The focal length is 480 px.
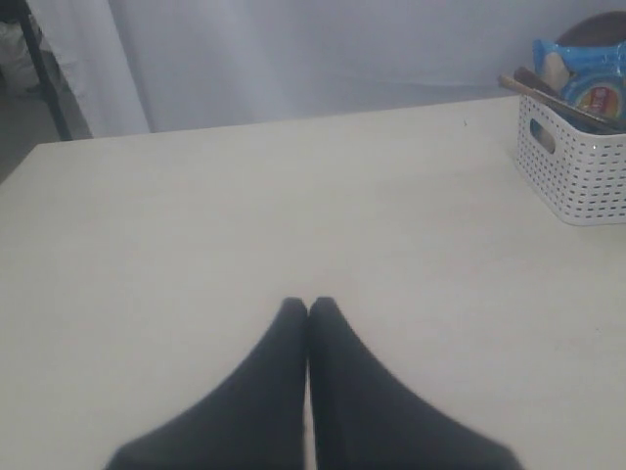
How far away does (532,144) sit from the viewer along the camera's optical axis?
1.543ft

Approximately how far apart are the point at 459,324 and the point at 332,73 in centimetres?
49.6

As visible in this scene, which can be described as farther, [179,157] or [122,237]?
[179,157]

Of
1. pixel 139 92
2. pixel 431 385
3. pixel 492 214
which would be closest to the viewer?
pixel 431 385

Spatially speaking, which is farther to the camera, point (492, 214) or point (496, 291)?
point (492, 214)

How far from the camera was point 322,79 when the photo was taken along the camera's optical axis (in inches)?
29.42

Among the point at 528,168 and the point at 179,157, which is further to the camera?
the point at 179,157

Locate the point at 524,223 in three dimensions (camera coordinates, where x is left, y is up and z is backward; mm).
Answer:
(-192, -9, -435)

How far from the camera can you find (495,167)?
520 mm

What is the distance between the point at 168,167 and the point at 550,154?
0.42m

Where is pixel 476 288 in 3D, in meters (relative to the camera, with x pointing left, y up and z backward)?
(-0.129, -0.058, -0.375)

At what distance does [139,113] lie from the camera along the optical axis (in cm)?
77.0

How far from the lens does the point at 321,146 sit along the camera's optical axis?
0.60m

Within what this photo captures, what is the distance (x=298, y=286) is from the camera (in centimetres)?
39.8

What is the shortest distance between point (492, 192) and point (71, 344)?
39.8 cm

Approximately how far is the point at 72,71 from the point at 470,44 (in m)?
0.60

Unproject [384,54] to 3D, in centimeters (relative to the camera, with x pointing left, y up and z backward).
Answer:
(-11.0, 23.7, -72.3)

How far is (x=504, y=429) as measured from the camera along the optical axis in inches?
11.08

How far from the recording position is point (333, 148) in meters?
0.60

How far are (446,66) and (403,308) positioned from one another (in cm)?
48.8

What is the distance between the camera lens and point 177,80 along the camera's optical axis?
75.3 cm

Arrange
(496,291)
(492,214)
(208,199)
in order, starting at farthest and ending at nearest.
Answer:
(208,199) > (492,214) > (496,291)

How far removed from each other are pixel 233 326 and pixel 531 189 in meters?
0.32
